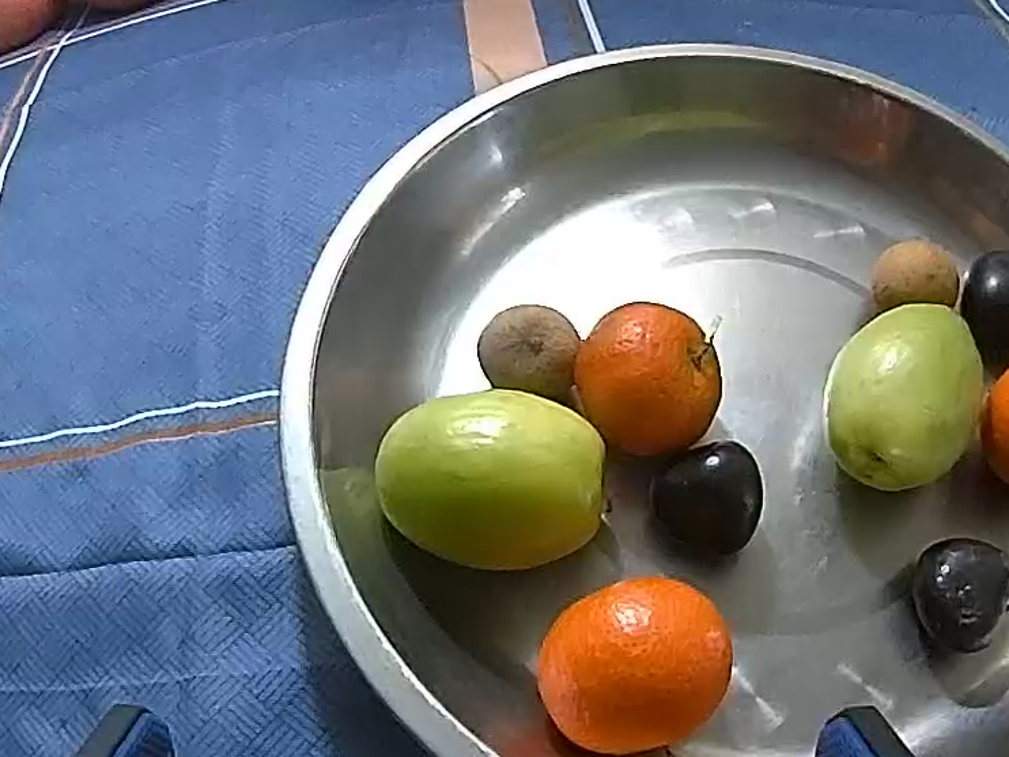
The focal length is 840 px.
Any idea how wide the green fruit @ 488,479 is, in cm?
4.8 centimetres.
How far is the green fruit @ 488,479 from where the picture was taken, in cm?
17.0 centimetres.
